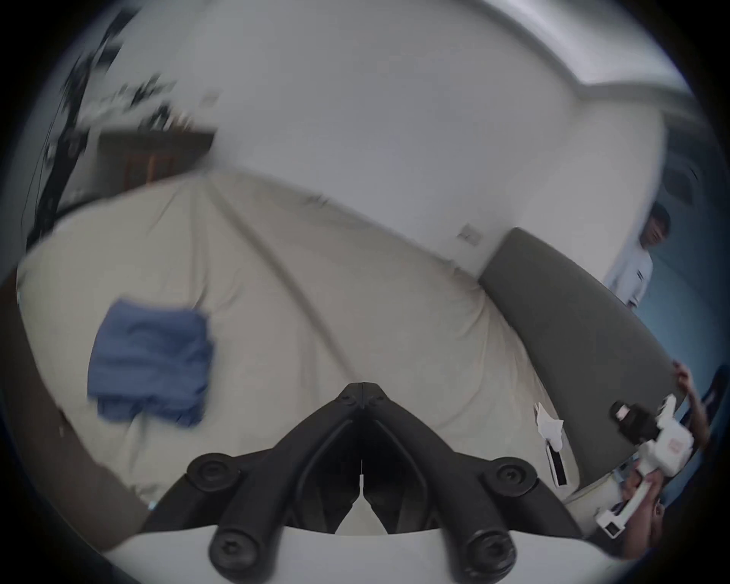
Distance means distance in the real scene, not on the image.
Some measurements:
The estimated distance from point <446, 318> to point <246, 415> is 72.5 cm.
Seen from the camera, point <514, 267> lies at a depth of 113.5 cm.
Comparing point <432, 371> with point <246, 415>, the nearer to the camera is point <246, 415>.
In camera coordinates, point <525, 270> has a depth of 104.1 cm.
